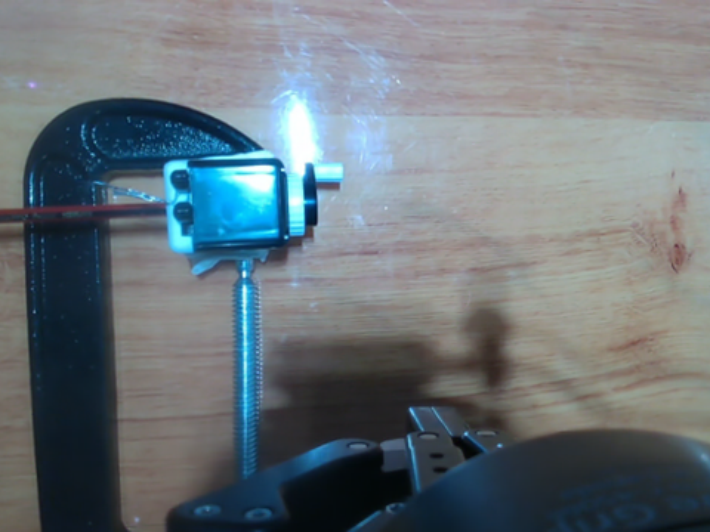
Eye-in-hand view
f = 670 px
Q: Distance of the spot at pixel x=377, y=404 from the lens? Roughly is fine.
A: 413 mm.
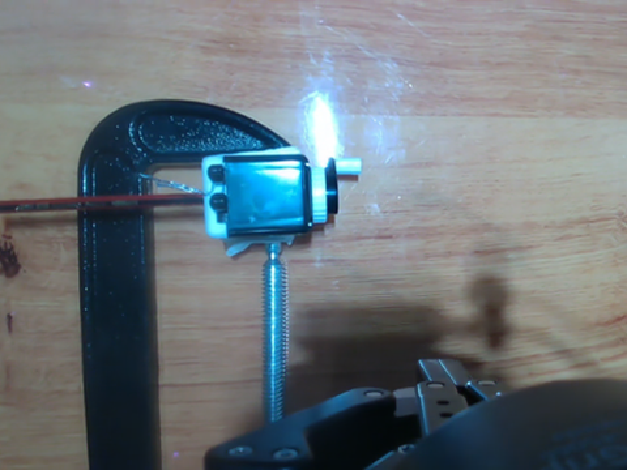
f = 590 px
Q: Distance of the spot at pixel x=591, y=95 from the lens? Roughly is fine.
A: 397 mm.
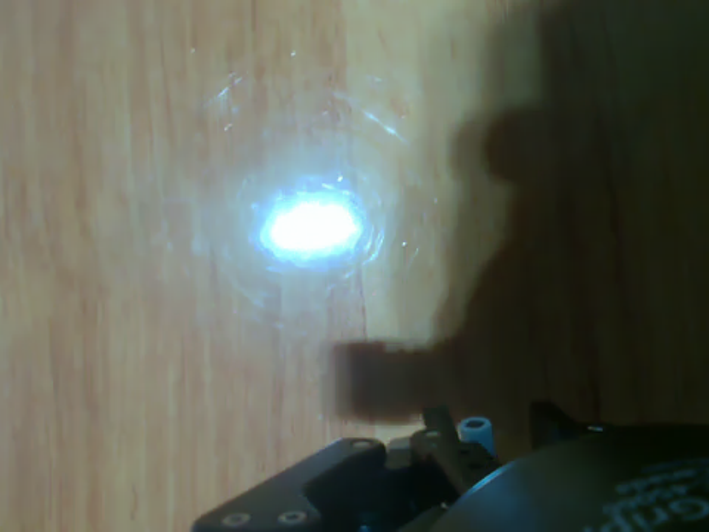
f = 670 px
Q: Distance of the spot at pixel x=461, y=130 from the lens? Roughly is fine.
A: 231 mm.
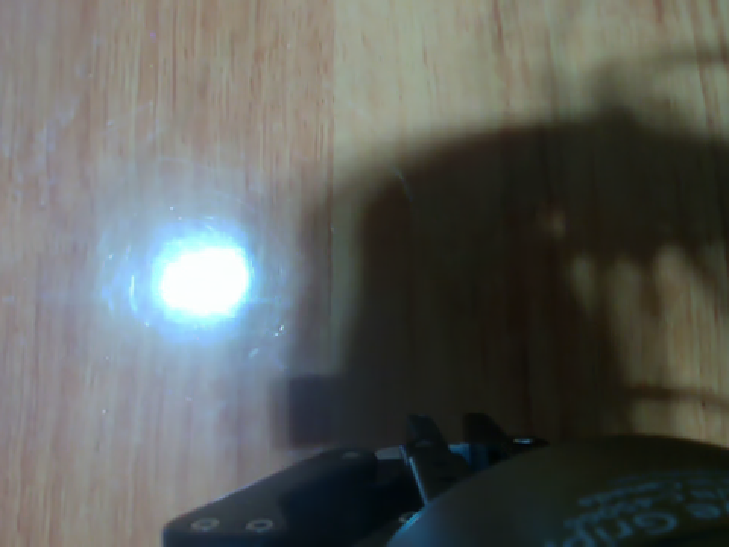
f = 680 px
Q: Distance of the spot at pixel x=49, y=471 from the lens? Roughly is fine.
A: 271 mm.
